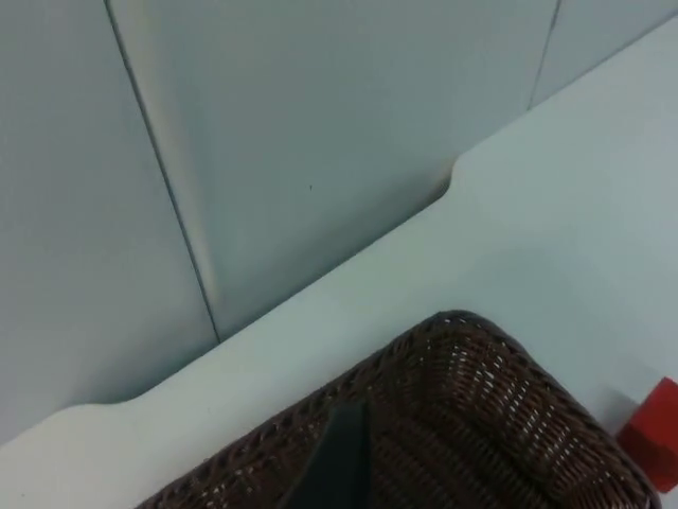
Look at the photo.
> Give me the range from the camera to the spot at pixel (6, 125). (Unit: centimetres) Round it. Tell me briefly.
Close to 32 cm.
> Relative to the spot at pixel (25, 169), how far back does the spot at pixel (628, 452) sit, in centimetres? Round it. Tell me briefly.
11 cm, approximately.
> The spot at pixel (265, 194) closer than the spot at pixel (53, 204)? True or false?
false
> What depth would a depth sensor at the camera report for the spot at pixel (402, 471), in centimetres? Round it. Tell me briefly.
Roughly 45 cm from the viewpoint.
